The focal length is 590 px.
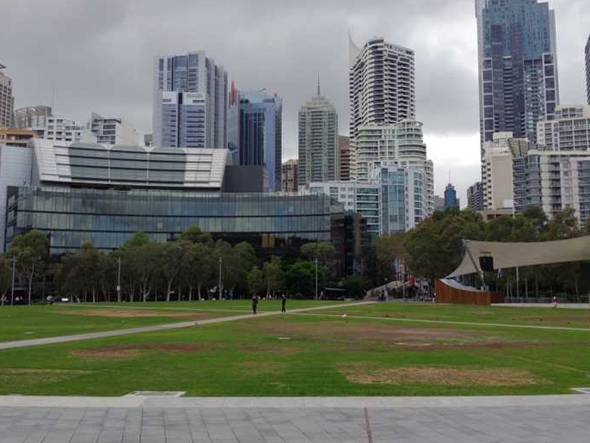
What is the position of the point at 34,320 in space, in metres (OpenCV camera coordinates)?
(-18.67, 7.11, 42.12)

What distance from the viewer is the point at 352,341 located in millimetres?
26412

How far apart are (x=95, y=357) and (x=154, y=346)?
4.02m

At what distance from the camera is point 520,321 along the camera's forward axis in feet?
138

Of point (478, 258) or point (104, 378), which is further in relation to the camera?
point (478, 258)

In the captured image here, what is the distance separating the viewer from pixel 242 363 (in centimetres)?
1877

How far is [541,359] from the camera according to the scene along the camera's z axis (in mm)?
20201

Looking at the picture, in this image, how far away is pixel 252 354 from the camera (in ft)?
69.6

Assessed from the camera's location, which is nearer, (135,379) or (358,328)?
(135,379)

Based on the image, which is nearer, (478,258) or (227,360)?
(227,360)

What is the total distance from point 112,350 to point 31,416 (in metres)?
11.3

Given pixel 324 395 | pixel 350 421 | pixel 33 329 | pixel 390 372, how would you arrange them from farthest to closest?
pixel 33 329 > pixel 390 372 > pixel 324 395 > pixel 350 421

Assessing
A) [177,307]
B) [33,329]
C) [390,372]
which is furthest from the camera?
[177,307]

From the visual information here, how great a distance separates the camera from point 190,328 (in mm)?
34297

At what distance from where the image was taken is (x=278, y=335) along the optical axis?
2993cm

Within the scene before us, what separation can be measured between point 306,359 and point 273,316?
96.0 ft

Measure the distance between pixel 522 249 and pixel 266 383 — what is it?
6208cm

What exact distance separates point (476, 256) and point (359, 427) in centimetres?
7104

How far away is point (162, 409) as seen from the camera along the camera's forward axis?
464 inches

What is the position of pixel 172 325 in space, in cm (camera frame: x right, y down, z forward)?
(-764, 649, 3679)

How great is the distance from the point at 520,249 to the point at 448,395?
202 feet

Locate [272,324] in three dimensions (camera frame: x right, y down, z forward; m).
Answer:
(-1.47, 6.61, 37.96)

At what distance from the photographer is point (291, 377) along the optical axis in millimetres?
16071
